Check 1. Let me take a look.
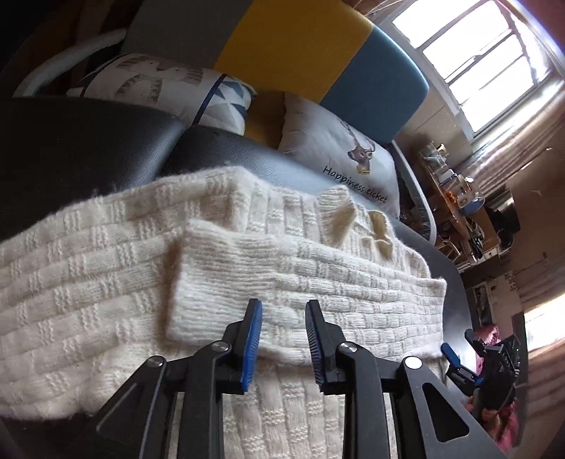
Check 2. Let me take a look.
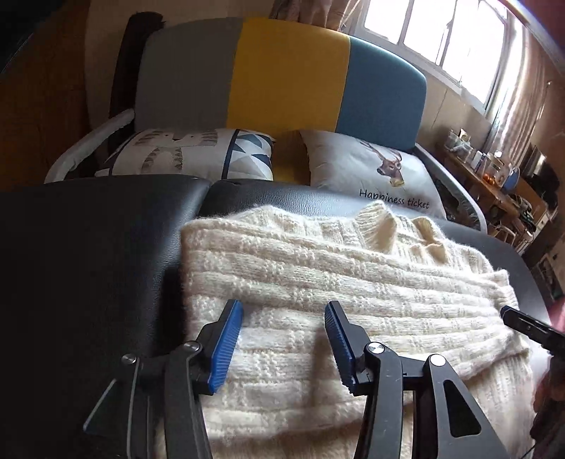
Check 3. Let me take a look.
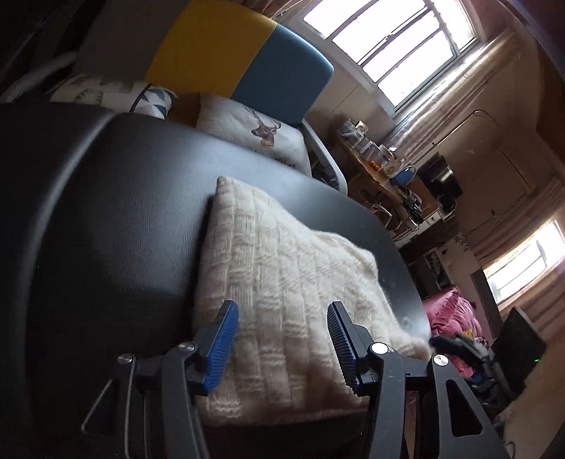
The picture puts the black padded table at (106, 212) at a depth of 17.9 centimeters.
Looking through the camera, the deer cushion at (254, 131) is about 69.0 centimeters away.
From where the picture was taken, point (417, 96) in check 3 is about 119.6 centimeters away.
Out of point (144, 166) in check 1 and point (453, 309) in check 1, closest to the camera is point (144, 166) in check 1.
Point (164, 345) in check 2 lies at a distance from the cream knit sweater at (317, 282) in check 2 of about 11.9 centimeters.
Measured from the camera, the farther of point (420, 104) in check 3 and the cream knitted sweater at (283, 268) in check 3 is point (420, 104) in check 3.
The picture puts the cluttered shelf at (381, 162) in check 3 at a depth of 129.8 centimeters.
